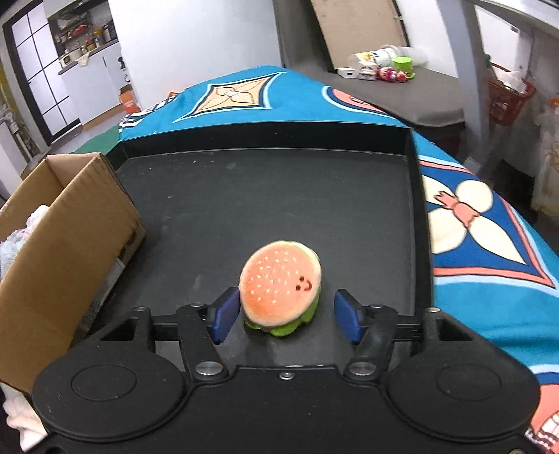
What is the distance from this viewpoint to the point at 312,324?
0.160 m

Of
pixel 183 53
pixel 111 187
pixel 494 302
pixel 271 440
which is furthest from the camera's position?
pixel 183 53

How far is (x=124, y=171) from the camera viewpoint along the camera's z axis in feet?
1.090

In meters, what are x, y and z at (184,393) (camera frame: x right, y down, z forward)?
(-0.023, 0.036, 0.047)

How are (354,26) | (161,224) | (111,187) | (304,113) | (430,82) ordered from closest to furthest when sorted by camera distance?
(111,187) → (161,224) → (304,113) → (430,82) → (354,26)

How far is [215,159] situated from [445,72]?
771 mm

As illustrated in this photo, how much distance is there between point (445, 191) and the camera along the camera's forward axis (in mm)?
214

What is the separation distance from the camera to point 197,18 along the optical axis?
1.038 meters

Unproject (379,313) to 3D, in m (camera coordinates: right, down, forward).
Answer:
(0.034, 0.031, 0.089)

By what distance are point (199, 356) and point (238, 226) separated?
0.546 ft

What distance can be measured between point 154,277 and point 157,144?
0.718ft

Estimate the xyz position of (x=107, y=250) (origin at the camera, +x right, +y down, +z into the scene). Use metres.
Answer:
(-0.146, 0.017, 0.174)

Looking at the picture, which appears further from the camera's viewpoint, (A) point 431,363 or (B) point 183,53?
(B) point 183,53

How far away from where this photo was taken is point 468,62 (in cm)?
24.3

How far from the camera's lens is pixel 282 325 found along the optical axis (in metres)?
0.124

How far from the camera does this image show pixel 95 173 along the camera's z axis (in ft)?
0.513

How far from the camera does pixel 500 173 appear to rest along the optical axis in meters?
0.491

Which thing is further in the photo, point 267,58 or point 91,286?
point 267,58

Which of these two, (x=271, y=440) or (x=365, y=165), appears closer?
(x=271, y=440)

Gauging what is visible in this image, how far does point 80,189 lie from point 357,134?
0.257m

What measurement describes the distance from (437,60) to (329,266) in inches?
32.52

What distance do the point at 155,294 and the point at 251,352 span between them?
0.095m

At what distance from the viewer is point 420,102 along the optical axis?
1.368ft
